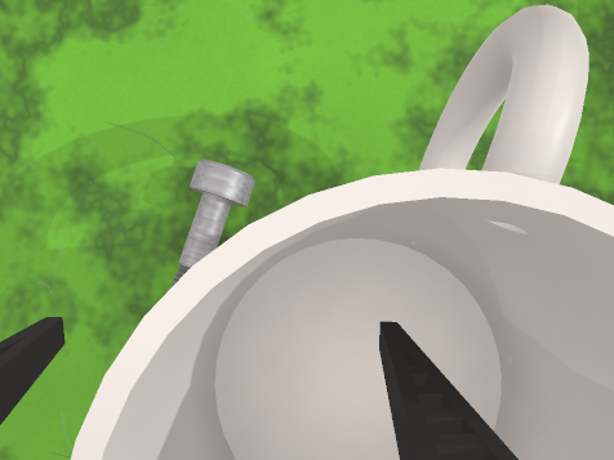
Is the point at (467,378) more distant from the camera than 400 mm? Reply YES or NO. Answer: NO
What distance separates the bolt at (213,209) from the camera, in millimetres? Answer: 152 mm
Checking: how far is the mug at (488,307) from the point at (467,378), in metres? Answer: 0.020 m
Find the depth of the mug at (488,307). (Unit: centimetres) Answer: 15.2 cm
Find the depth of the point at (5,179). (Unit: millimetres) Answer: 163 mm
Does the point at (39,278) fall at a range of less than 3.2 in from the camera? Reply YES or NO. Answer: NO
